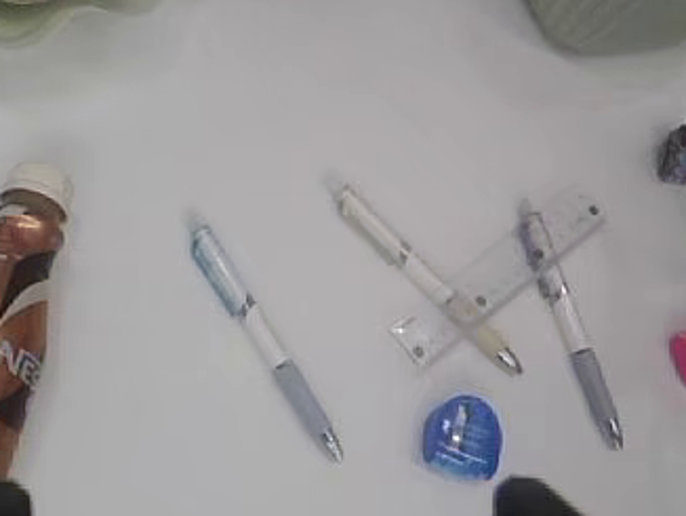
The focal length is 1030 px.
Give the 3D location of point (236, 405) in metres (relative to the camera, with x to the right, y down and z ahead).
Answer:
(-0.053, 0.073, 0.510)

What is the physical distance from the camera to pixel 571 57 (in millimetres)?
673

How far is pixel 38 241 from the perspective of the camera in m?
0.463

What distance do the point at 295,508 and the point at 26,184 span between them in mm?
202

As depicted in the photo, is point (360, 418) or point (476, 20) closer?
point (360, 418)

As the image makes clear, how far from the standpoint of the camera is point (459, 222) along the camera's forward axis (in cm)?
59.7

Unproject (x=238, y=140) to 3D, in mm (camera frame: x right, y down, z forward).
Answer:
(-58, -65, 570)

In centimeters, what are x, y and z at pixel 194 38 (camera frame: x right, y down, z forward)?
(-8.5, -12.5, 58.8)

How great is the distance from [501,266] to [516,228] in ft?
0.097

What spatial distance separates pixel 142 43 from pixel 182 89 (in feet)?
0.116

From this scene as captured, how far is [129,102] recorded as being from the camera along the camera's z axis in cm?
55.7

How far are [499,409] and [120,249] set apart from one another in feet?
0.711

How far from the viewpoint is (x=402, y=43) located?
63.5 centimetres

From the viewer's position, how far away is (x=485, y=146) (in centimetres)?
62.5

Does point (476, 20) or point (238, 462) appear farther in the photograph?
point (476, 20)

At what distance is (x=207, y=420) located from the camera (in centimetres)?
50.2

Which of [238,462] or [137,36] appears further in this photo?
[137,36]

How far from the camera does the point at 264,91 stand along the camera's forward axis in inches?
23.17

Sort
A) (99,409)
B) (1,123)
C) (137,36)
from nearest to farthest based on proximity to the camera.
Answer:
(99,409) → (1,123) → (137,36)

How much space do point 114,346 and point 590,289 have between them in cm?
27.5

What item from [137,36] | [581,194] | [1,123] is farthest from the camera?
[581,194]

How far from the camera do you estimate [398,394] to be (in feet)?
1.777

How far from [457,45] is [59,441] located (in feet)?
1.126
